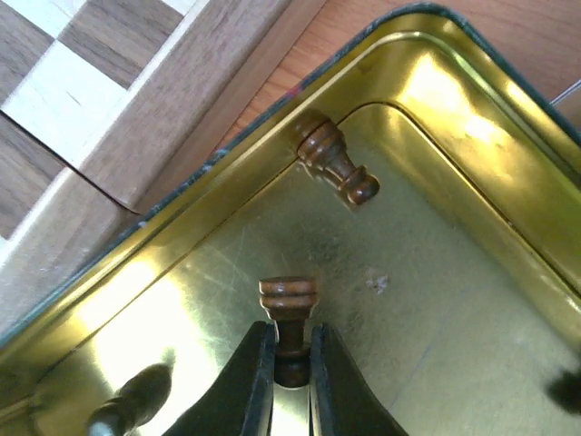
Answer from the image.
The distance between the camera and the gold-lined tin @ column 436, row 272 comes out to 4.8 in.
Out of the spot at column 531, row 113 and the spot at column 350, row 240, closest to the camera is the spot at column 531, row 113.
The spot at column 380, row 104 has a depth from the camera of 5.0 in.
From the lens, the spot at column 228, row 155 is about 3.6 in away.
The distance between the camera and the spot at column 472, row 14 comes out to 5.2 in.
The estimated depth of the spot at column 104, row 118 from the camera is 4.3 in.
